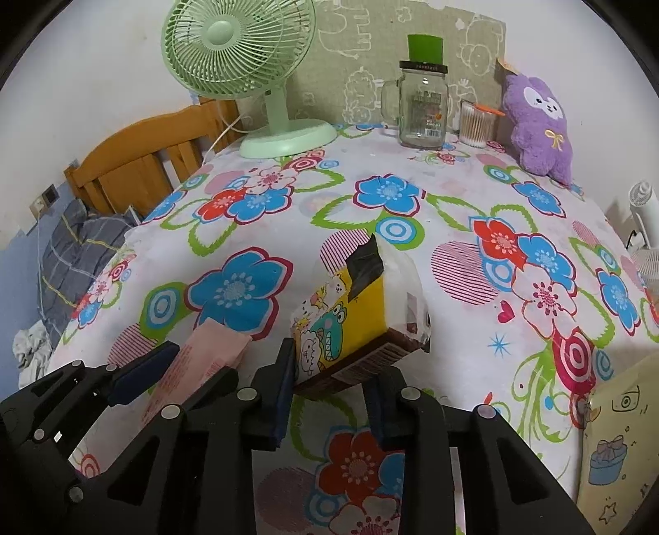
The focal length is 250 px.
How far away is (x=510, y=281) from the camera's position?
15.9 cm

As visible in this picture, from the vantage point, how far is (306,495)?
90 millimetres

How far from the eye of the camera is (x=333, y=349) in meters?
0.09

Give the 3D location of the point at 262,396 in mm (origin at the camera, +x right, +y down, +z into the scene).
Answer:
(-22, 39, 78)

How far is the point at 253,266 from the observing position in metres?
0.20

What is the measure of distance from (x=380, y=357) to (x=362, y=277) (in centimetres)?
2.8

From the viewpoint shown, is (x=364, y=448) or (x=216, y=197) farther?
(x=216, y=197)

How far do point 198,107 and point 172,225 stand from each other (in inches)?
14.78

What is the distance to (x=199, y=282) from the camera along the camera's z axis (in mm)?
190

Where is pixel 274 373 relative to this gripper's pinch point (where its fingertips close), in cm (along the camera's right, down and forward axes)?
(-2.1, -0.2, -3.9)

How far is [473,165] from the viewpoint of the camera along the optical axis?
291 millimetres

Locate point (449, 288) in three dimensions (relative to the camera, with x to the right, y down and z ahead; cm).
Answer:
(8.5, 0.5, 16.2)

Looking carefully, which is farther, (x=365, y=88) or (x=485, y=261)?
(x=365, y=88)

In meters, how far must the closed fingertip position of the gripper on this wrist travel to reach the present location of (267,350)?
0.04

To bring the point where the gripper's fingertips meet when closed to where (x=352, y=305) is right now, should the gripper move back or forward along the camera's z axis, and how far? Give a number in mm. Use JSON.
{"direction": "back", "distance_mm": 43}

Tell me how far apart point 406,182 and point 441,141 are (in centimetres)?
14.4

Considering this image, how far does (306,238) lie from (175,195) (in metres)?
0.25

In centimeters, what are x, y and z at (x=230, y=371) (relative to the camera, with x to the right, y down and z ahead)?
(-5.1, 4.7, 12.2)

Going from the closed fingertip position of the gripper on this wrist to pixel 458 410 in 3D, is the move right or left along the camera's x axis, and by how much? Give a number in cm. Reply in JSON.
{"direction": "right", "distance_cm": 4.3}

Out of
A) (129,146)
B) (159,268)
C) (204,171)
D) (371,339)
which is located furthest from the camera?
(129,146)

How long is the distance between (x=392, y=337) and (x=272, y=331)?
0.10 meters

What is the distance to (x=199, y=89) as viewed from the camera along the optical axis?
24.5 cm

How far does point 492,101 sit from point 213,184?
53.3cm

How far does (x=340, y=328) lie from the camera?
3.39 inches

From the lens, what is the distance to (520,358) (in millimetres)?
120

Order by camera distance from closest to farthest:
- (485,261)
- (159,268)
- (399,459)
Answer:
(399,459)
(485,261)
(159,268)

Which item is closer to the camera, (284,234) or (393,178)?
(284,234)
